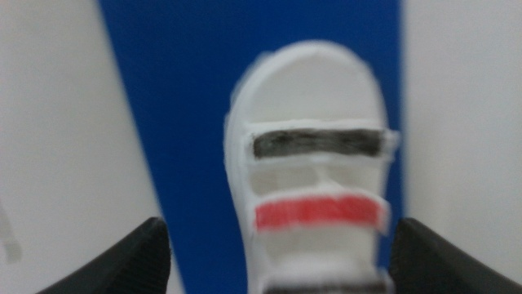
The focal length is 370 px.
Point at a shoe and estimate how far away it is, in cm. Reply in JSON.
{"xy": [314, 164], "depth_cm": 15.0}
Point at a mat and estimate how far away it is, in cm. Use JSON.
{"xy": [180, 98], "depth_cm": 15.6}
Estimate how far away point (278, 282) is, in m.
0.131
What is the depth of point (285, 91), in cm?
15.4
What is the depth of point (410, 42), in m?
0.152
